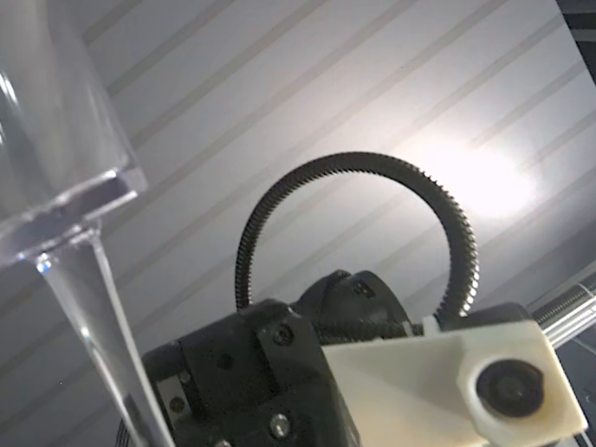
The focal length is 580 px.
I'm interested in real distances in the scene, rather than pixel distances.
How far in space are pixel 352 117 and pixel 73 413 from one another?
453mm

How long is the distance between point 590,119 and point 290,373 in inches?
25.51

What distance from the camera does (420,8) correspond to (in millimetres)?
668

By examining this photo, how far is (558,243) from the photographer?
0.810m

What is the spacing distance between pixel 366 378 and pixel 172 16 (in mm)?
444

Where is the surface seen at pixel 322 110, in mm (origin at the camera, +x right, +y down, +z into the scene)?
(21, -115, 665)

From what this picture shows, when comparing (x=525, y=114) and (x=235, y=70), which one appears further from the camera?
(x=525, y=114)

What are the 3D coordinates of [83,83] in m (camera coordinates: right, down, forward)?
(-0.041, -0.026, 0.107)

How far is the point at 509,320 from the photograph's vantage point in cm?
24.1

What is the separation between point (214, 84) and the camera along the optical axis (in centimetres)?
61.5

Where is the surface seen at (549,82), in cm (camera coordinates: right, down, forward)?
(25.4, -14.6, 74.2)

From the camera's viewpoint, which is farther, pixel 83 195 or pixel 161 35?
pixel 161 35

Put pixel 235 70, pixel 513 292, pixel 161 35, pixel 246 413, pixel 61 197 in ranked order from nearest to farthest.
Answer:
1. pixel 61 197
2. pixel 246 413
3. pixel 161 35
4. pixel 235 70
5. pixel 513 292

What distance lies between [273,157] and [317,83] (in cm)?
8.6

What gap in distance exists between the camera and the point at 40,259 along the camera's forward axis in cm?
10.9

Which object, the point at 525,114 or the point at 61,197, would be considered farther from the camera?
the point at 525,114

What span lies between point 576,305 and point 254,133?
0.418 m

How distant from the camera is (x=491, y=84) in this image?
2.364 feet

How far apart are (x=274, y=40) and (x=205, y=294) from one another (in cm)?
27.5

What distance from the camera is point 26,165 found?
0.326 feet

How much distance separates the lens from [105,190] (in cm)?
10.7

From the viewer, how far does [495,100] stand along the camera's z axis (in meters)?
0.727

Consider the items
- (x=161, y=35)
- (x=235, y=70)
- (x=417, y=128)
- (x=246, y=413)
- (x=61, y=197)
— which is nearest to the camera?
(x=61, y=197)
